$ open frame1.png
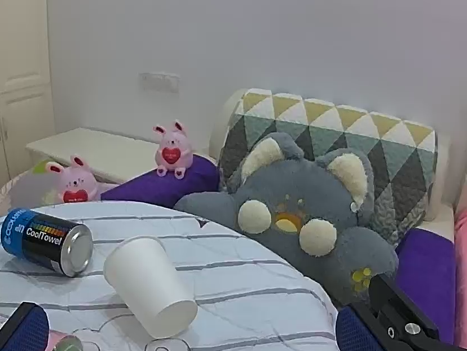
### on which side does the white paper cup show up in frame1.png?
Left.

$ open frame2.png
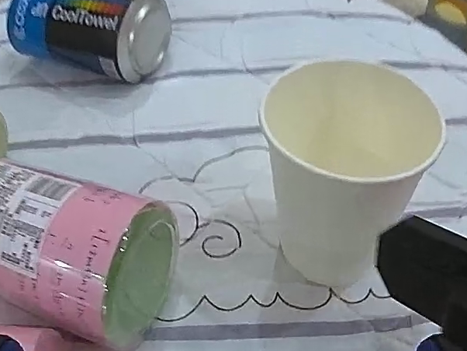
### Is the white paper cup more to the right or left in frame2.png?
Right.

